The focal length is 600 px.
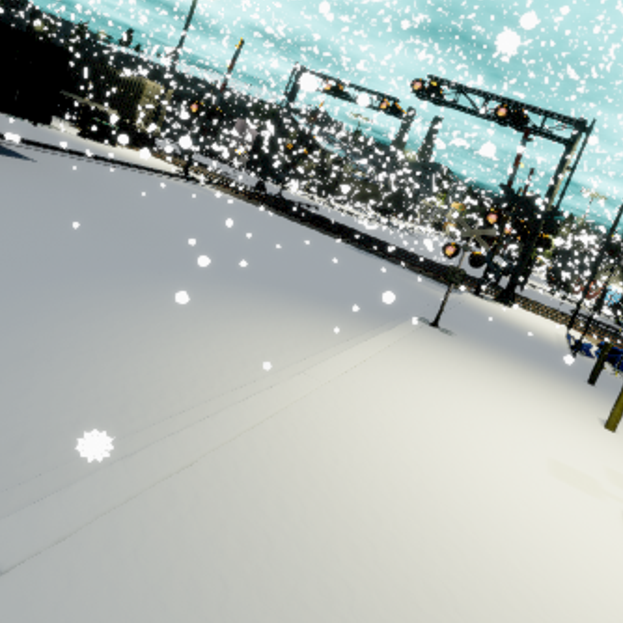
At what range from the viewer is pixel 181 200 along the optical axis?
2278cm

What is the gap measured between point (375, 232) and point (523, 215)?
22783 millimetres

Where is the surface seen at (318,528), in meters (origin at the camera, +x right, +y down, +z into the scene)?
(0.06, 1.65, 4.79)

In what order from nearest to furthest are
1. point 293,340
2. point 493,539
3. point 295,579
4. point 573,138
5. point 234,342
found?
point 295,579
point 493,539
point 234,342
point 293,340
point 573,138

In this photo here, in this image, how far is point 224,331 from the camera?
9512 mm

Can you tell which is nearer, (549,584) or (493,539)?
(549,584)

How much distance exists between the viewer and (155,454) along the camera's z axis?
4866mm

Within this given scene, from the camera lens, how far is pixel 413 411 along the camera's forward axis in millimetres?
8292

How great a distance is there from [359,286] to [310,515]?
1402 cm

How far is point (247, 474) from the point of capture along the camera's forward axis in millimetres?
5177

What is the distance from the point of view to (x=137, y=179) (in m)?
23.8

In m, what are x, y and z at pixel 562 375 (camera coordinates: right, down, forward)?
(6.36, 1.57, 15.15)

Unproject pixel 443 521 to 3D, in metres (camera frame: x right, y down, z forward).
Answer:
(1.21, 1.89, 5.64)

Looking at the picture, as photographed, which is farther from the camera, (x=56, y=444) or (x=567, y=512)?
(x=567, y=512)

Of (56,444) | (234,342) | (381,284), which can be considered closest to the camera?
(56,444)

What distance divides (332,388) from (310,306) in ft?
18.2

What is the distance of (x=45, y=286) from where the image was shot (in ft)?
27.9

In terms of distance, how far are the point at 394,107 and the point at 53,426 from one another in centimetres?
3525

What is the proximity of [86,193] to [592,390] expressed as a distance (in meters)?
14.4

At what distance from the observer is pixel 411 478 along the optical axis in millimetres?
6251

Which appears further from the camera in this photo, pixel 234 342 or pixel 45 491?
pixel 234 342

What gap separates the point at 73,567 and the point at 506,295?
84.8 feet

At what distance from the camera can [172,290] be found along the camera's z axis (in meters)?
10.6
